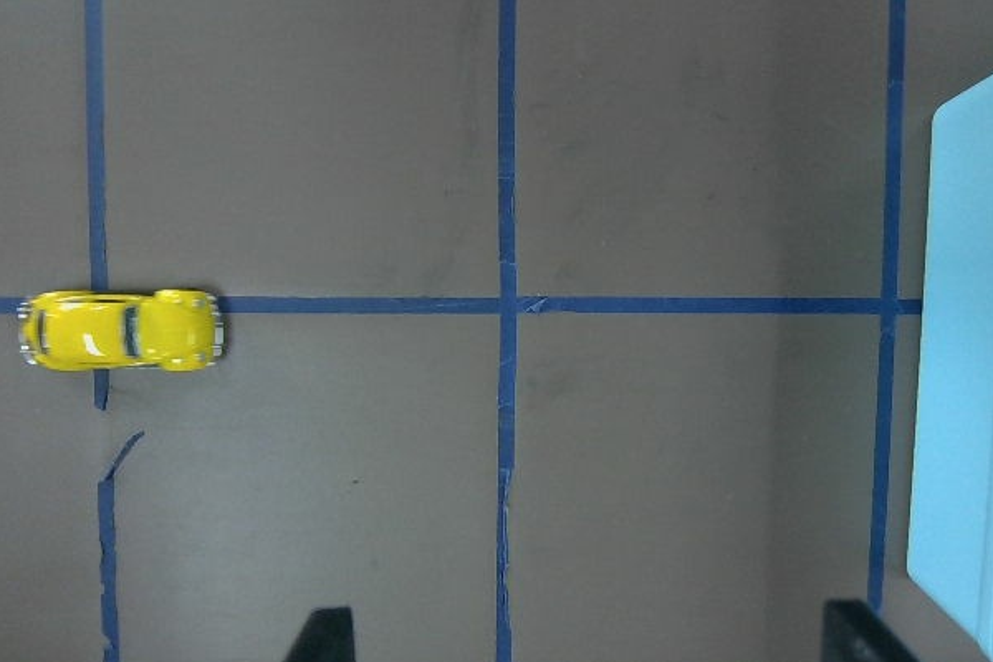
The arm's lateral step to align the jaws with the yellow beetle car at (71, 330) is 11 in left.
